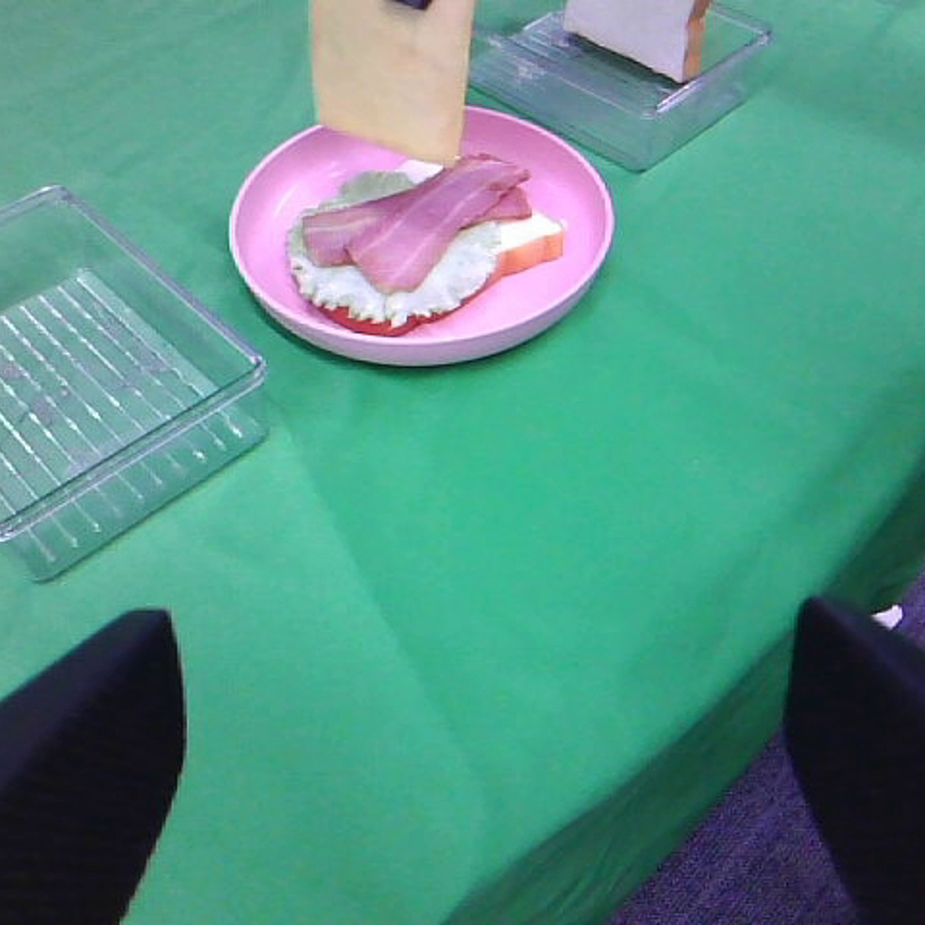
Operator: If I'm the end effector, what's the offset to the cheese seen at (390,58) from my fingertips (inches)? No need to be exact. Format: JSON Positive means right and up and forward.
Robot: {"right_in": -1, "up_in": 3, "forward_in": 14}
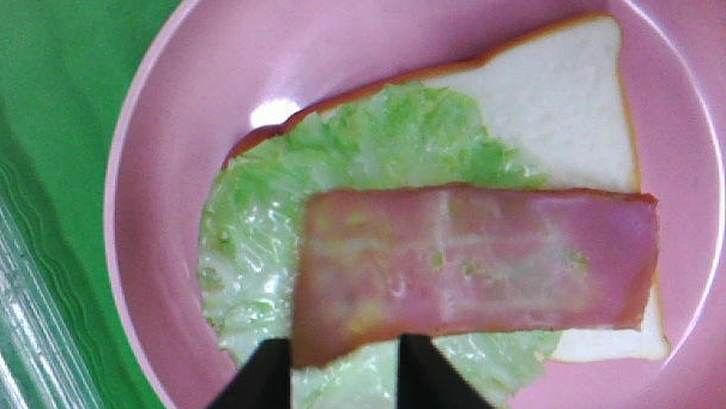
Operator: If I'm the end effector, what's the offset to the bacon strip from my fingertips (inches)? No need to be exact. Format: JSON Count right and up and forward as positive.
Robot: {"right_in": 1, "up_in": 0, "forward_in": 2}
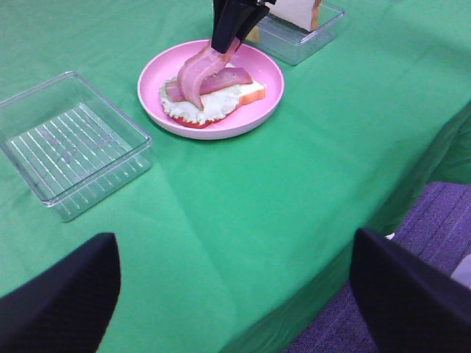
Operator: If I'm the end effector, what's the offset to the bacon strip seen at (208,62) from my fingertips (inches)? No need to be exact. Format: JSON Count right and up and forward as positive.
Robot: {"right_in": -1, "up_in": 1, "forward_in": 15}
